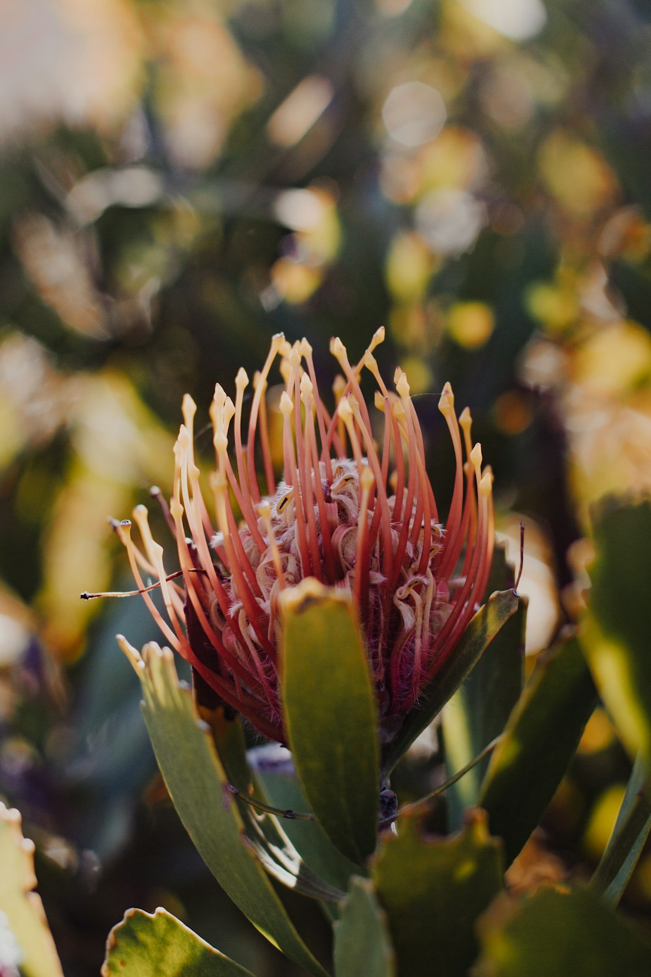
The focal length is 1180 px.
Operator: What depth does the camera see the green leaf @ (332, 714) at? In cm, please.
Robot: 28.9
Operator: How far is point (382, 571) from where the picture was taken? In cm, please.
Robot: 33.0
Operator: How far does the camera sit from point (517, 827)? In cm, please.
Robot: 32.1
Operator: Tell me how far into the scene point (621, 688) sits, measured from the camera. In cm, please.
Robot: 26.1
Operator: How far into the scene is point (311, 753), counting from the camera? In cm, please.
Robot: 29.4
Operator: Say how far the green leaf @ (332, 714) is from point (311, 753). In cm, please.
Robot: 1.3
